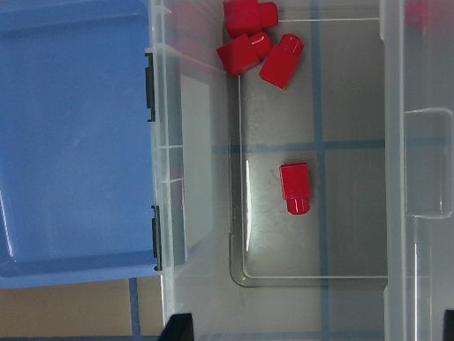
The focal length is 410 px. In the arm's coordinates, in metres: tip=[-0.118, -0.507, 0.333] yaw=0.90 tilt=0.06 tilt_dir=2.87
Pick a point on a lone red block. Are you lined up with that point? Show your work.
Lone red block: at (296, 186)
Going straight down, the gripper lands at: (303, 208)
Offset right in the image ≈ -0.008 m
Offset up in the image ≈ 0.025 m
Image right, in the arm's axes = (cos(yaw), sin(yaw)) = (cos(0.90), sin(0.90)) = (0.622, 0.783)
Image up, in the arm's axes = (-sin(yaw), cos(yaw)) = (-0.783, 0.622)
Move = offset right × image right + offset up × image up = -0.008 × (0.622, 0.783) + 0.025 × (-0.783, 0.622) = (-0.025, 0.009) m
Goal = tip + move = (-0.118, -0.507) + (-0.025, 0.009) = (-0.143, -0.498) m
Length of the move = √((-0.025)² + 0.009²) = 0.027 m
Lined up (within 0.02 m)? 0.027 ≥ 0.02, so no
